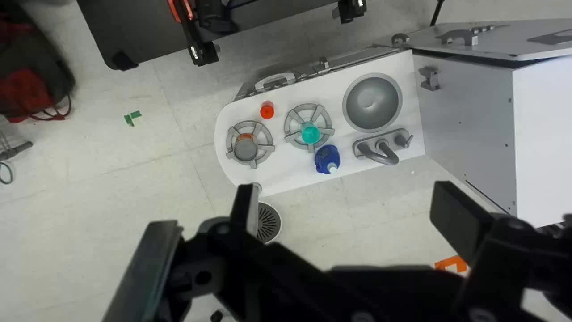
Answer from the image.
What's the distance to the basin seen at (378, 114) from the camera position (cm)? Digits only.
92.3
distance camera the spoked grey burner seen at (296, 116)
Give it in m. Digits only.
0.880
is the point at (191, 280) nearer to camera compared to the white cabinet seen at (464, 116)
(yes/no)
yes
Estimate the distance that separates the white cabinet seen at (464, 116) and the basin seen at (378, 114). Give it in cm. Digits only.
26.9
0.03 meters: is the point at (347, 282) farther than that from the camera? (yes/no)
yes
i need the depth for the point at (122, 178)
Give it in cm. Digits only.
146.4
